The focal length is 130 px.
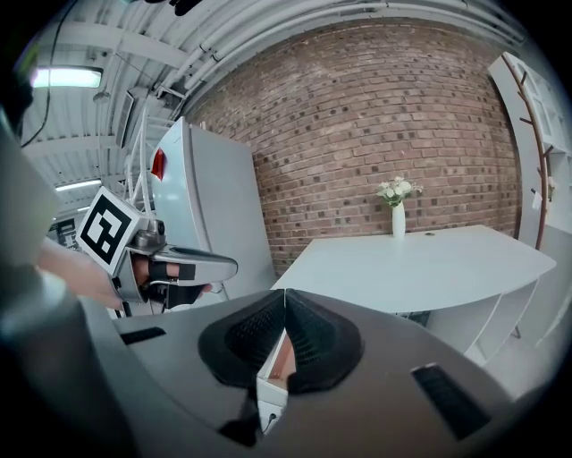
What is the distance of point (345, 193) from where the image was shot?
2.560ft

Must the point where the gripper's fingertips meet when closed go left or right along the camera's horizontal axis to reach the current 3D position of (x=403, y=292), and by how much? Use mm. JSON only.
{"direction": "right", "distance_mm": 327}

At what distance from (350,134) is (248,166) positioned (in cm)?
69.1

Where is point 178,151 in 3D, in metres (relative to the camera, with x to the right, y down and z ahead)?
(-0.475, -0.324, 0.447)

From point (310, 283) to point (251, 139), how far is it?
1.08 meters

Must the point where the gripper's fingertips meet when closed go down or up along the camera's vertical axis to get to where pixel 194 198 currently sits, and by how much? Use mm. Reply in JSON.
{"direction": "up", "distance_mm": 173}

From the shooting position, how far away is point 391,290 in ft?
1.03

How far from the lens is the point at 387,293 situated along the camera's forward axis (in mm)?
307

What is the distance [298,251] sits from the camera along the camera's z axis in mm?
1011

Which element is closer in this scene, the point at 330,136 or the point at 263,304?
the point at 263,304

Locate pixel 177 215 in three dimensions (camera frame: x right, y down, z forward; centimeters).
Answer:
(-52.2, -5.4, 53.5)

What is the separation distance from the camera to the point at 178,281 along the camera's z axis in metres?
0.13

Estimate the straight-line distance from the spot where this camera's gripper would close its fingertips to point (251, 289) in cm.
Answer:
78.8

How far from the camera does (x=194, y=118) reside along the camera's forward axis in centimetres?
117.4

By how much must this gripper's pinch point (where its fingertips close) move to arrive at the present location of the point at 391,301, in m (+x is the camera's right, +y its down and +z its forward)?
(0.273, 0.140, 0.165)

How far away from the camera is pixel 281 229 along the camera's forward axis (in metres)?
1.02

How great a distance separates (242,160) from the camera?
817 millimetres

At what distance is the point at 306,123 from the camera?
30.05 inches

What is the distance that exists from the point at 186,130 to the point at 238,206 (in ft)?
1.54

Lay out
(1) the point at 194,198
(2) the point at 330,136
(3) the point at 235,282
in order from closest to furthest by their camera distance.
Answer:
(1) the point at 194,198, (3) the point at 235,282, (2) the point at 330,136

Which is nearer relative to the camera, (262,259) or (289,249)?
(262,259)

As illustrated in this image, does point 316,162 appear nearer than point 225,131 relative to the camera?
Yes

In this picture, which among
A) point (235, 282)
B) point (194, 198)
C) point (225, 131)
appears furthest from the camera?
point (225, 131)

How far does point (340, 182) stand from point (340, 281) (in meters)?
0.59

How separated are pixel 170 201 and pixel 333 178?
914 millimetres

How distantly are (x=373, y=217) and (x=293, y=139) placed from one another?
0.72 m

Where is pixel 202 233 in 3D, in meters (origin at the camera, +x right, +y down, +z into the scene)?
(-0.368, 0.031, 0.526)
